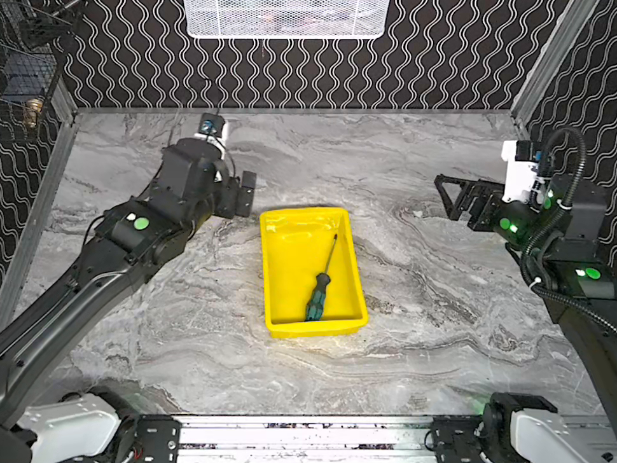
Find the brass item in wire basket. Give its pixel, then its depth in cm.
(30, 111), 83.6 cm
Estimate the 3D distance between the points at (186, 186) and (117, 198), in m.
0.571
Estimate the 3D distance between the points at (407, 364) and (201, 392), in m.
0.364
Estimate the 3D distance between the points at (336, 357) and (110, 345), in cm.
41.0
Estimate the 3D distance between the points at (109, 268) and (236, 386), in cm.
44.7
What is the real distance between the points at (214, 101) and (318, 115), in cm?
27.5
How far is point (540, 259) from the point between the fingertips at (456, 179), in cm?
21.3
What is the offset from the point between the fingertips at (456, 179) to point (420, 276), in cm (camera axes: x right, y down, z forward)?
-0.5, 20.1, 17.1
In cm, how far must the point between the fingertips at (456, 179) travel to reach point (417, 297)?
27.6
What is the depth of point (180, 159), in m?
0.540
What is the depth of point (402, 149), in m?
1.159
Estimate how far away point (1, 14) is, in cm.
99.0
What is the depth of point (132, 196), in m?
0.588
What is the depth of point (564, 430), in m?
0.604
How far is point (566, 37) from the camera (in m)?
1.056
